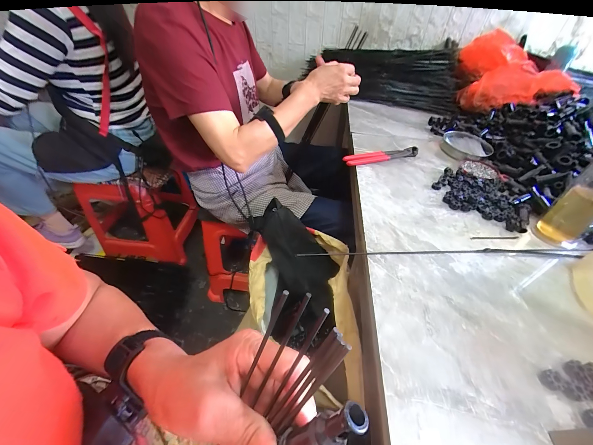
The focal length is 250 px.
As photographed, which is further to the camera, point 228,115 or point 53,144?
point 53,144

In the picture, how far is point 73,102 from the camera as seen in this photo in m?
0.823

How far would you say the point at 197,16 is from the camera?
1.760ft

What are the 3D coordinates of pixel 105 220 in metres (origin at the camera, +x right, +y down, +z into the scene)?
(-1.127, -0.014, 1.499)

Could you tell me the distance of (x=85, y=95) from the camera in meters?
0.802

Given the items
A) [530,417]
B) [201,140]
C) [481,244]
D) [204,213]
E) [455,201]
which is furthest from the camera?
[204,213]

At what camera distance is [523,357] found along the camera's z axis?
0.301 meters

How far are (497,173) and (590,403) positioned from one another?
0.465 m

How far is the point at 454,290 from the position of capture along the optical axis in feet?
1.186

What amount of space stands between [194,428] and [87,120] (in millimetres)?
1051

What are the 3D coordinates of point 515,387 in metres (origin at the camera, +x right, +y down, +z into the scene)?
(0.239, 0.180, 0.277)

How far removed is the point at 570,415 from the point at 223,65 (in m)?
0.782

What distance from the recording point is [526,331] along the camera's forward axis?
1.066 feet

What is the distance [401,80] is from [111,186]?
120.1cm

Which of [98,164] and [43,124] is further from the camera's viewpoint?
[43,124]

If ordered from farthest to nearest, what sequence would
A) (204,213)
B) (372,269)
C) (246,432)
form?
(204,213)
(372,269)
(246,432)

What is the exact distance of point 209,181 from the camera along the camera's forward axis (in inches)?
28.88

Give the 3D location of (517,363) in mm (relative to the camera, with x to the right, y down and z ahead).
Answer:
(257, 164, 295)

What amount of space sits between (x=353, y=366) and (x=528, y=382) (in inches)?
10.47

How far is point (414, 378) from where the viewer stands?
277mm

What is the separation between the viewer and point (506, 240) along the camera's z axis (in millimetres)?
446

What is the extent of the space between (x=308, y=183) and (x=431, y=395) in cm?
73.7
